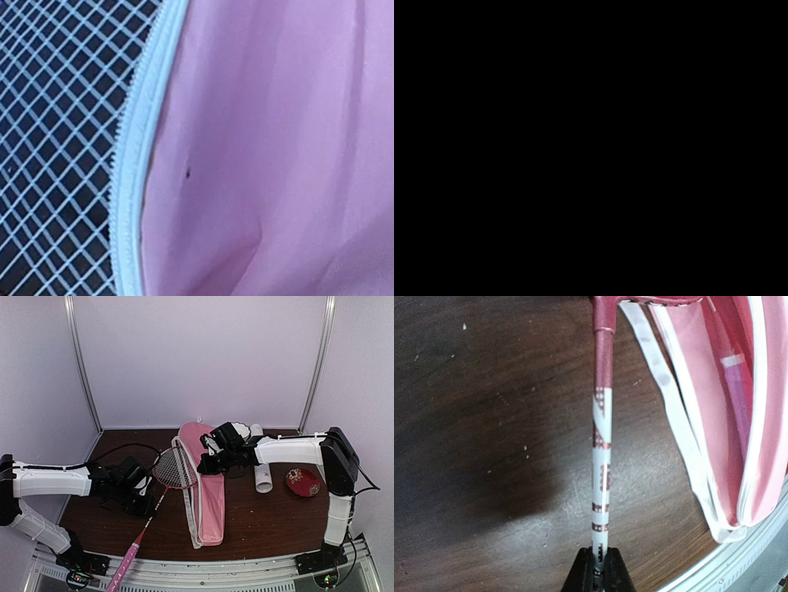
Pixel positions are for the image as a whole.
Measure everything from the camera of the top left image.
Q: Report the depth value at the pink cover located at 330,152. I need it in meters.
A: 0.171 m
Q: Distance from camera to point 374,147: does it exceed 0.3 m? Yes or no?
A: No
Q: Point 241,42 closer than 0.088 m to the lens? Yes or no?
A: No
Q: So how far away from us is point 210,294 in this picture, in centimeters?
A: 15.9 cm
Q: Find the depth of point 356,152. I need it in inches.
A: 6.7 in
